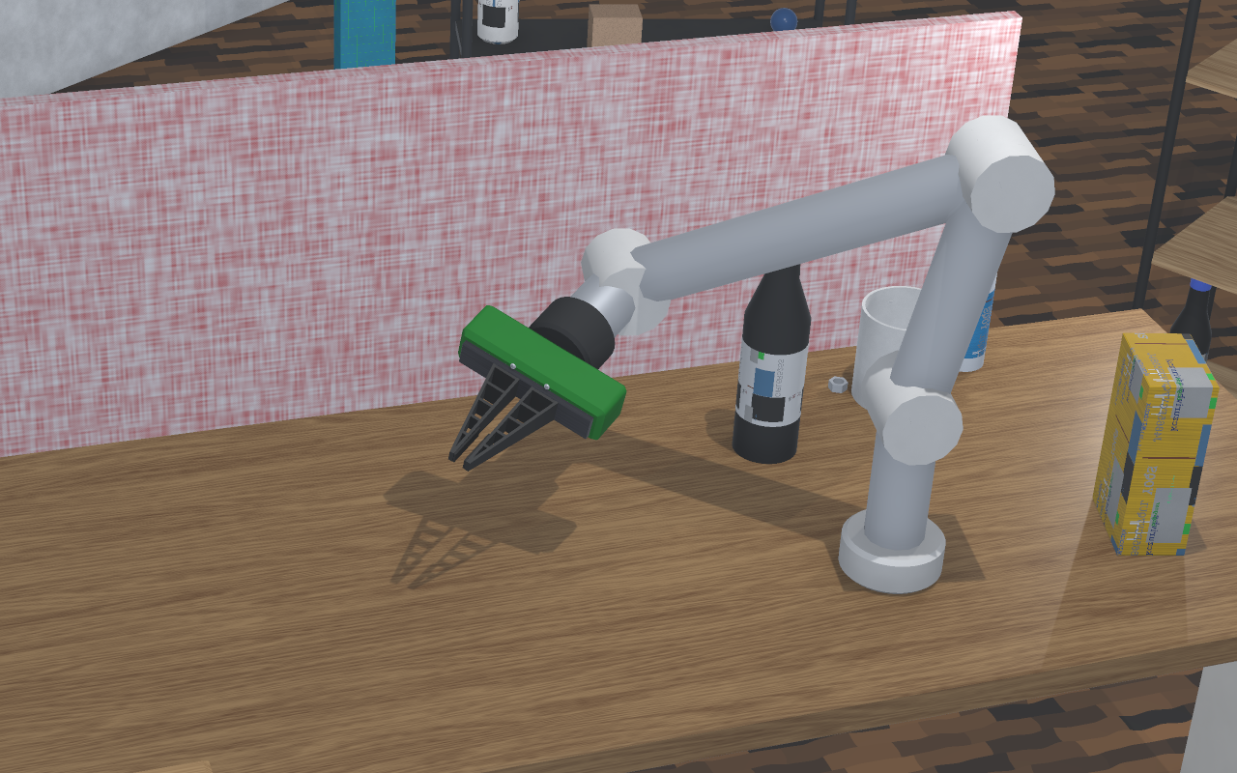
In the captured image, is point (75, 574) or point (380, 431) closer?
point (75, 574)

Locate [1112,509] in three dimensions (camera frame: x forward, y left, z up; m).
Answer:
(2.194, -0.434, -0.108)

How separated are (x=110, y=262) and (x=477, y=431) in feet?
2.17

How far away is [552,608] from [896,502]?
300 millimetres

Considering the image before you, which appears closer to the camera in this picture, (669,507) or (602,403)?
(602,403)

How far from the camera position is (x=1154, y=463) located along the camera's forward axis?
213.3 centimetres

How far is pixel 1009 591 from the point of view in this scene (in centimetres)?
212.4

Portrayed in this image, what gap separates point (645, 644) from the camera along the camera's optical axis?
2.03m

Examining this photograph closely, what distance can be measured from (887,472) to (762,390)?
0.20 meters

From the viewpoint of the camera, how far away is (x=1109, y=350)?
2.49m

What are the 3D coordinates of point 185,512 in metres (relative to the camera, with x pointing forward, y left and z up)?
(2.156, 0.374, -0.109)

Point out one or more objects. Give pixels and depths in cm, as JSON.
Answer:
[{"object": "bottle", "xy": [772, 369], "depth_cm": 222.5}, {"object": "nut", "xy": [838, 385], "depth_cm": 238.8}]

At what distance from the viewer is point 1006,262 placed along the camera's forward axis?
411.8 centimetres

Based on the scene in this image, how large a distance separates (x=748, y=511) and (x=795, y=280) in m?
0.21

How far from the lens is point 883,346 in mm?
2326

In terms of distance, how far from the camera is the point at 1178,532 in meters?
2.17

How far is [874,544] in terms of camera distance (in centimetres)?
211.2

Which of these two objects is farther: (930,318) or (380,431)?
(380,431)
